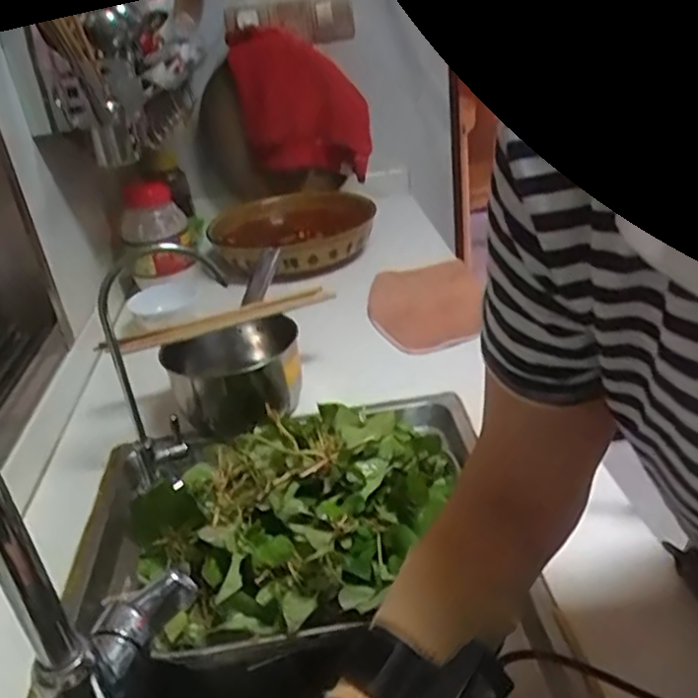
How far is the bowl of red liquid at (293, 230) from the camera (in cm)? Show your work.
Endpoints: (206, 236), (377, 211)
True size ≈ 32.0 cm
Apparent size = sqrt((377 - 206)^2 + (236 - 211)^2) = 173 px
Focal length ≈ 660 px
Distance from the camera = focal length * true size / apparent size = 660 * 32.0 / 173 = 122.1 cm
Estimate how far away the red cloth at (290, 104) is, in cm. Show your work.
Endpoints: (286, 28), (286, 172)
True size ≈ 28.7 cm
Apparent size = 172 - 28 = 144 px
Distance from the camera = focal length * true size / apparent size = 660 * 28.7 / 144 = 131.5 cm
